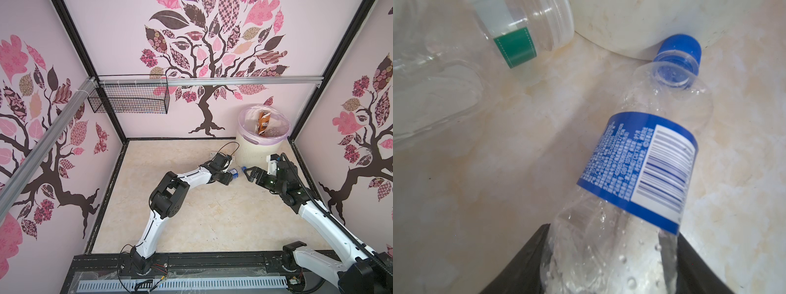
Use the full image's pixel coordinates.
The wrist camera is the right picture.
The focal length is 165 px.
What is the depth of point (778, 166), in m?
0.15
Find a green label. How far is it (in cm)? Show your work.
Pixel: (516, 33)
Edge pixels: (501, 53), (531, 40)
Size in pixels = √((531 − 501)² + (53 − 40)²) = 33 px
Real size ≈ 1.8 cm
Distance from the camera = focal length × real size ÷ size in pixels = 165 × 1.8 ÷ 33 = 9.0 cm
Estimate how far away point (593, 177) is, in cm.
7.6
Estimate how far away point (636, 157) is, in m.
0.07
